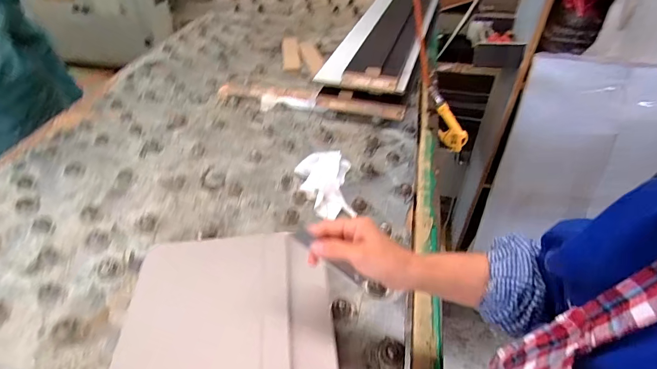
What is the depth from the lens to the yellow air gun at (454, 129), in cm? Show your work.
Opposite edges: (436, 109), (462, 147)
Real span parallel to the image plane: about 11.7 cm
Span in pixels = sqrt((462 - 436)^2 + (147 - 109)^2) = 46 px
Focal length: about 370 px
Distance = focal length * real span / span in pixels = 370 * 11.7 / 46 = 94.1 cm
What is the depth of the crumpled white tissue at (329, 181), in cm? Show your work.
Opposite edges: (329, 150), (329, 219)
Real span parallel to the image plane: about 12.9 cm
Span in pixels = 219 - 150 = 69 px
Distance = focal length * real span / span in pixels = 370 * 12.9 / 69 = 69.2 cm
